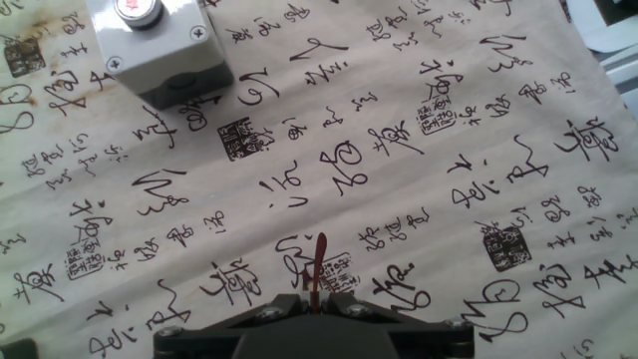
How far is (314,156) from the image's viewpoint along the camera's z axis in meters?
0.374

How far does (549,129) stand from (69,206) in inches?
15.73

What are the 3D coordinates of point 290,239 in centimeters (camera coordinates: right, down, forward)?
(-2.5, 5.2, 36.4)

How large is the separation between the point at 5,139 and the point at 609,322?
0.510 metres

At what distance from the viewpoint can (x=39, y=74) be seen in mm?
388

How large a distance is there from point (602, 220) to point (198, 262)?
325 mm

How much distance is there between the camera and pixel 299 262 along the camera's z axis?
1.188 ft

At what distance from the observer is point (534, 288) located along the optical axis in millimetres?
356

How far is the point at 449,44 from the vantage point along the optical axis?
1.262 ft

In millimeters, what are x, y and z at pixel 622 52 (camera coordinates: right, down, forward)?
(257, -105, 386)

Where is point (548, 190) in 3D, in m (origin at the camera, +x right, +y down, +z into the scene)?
(0.184, 0.013, 0.367)

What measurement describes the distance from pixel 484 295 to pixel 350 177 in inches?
5.55

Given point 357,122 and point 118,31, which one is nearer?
point 118,31

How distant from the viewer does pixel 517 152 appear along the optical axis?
1.225 ft

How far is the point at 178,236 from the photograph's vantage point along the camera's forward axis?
1.199ft

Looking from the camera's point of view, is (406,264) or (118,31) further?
(406,264)

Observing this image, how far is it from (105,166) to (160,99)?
0.075 metres

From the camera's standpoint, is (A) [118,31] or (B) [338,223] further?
(B) [338,223]

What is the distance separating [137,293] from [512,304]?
29.6 cm

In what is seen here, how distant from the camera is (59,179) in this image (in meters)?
0.373

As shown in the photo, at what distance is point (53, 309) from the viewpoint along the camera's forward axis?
357mm
